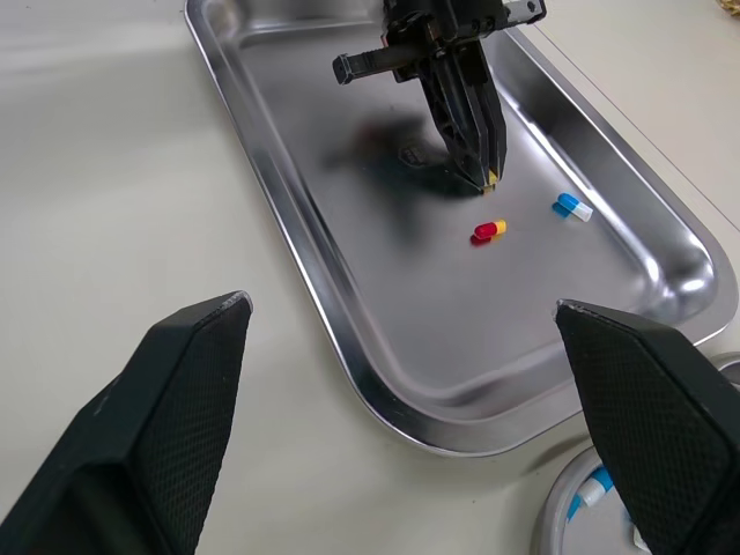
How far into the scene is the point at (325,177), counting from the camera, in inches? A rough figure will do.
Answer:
Around 9 in.
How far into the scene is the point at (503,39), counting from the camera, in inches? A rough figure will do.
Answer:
Around 12 in.
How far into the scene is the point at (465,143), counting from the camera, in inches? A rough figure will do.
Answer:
Around 9 in.
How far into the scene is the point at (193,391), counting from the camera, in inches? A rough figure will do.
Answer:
Around 3 in.
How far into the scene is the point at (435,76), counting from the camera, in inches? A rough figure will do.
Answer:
Around 9 in.
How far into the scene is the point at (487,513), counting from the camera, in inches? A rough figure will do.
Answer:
Around 6 in.
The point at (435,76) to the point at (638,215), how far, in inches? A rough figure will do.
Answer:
Somewhere around 5 in.
